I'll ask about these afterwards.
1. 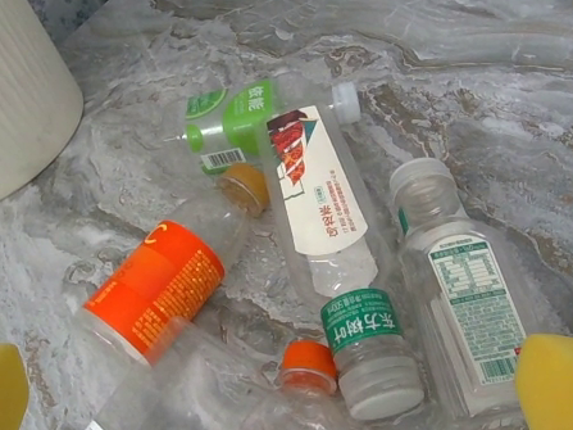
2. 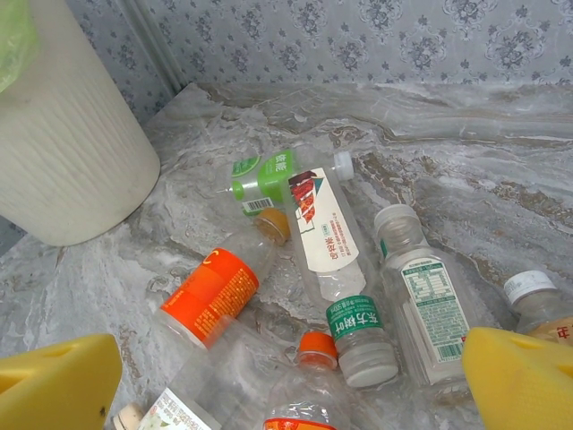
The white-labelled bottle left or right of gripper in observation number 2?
Right.
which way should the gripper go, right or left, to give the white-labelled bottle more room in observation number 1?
Left.
